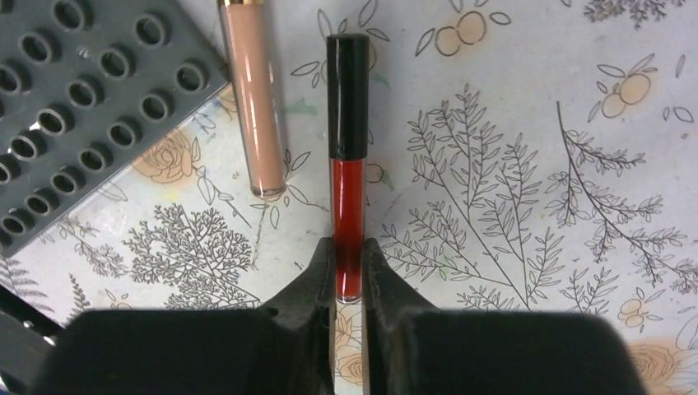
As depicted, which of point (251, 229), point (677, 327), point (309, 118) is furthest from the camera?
point (677, 327)

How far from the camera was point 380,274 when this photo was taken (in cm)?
10.0

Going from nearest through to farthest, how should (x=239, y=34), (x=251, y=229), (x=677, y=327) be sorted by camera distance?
(x=239, y=34)
(x=251, y=229)
(x=677, y=327)

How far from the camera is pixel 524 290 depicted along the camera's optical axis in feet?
0.533

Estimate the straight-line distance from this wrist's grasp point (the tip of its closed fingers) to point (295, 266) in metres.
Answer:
0.028

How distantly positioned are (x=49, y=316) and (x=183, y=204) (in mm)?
104

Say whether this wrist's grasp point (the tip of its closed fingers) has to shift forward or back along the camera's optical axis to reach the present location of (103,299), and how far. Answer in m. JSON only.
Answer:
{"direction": "forward", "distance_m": 0.021}

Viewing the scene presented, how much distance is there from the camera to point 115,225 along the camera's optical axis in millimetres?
150

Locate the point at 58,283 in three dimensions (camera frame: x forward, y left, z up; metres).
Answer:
(0.166, 0.138, -0.039)

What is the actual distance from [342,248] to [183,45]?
8.5 centimetres

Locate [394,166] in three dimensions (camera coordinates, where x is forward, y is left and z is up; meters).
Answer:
(0.135, -0.016, 0.013)

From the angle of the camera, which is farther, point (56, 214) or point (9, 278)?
point (9, 278)

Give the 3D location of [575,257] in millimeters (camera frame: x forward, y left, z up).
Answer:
(153, -97, -24)

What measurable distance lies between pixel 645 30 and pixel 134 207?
0.194 m

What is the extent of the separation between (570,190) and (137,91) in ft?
0.525

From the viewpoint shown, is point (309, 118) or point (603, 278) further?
point (603, 278)

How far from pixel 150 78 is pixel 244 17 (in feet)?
0.121

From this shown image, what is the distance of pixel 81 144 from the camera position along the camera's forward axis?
123 mm

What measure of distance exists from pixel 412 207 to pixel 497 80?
0.182 ft

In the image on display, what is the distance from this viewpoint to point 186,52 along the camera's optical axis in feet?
0.359

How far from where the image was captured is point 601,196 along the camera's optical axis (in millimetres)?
139

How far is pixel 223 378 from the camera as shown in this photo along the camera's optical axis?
0.097ft

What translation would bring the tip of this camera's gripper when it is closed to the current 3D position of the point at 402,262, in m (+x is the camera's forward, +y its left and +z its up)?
(0.007, -0.023, -0.008)

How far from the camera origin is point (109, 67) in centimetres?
11.0

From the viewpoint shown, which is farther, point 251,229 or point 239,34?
point 251,229

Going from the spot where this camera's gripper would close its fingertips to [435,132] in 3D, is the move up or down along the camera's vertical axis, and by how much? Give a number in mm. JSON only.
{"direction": "up", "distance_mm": 43}

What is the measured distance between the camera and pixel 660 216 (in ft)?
0.470
